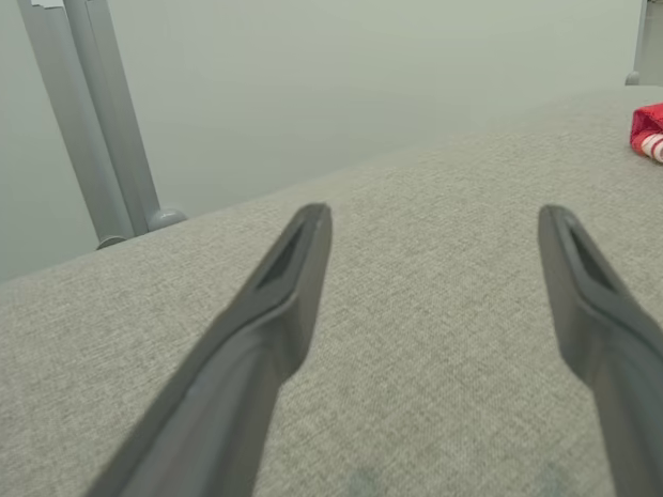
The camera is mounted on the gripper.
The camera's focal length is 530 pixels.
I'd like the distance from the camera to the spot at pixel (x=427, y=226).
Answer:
Somewhere near 9.9 inches.
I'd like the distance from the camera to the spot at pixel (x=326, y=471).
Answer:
Somewhere near 5.6 inches.
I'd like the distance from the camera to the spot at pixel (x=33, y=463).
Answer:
Somewhere near 6.4 inches.
